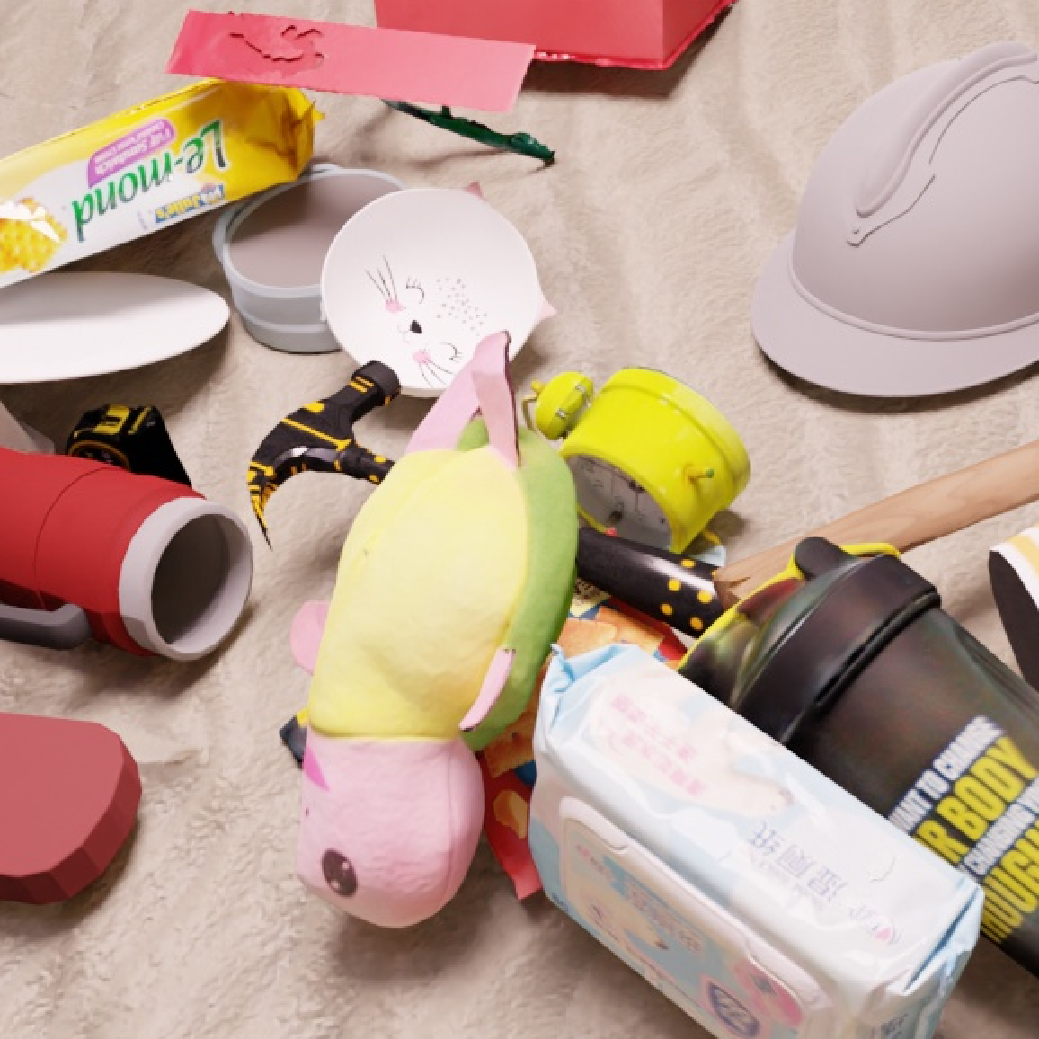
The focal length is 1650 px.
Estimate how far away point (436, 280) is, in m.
0.865
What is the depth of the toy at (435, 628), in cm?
65.1
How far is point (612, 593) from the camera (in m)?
0.754
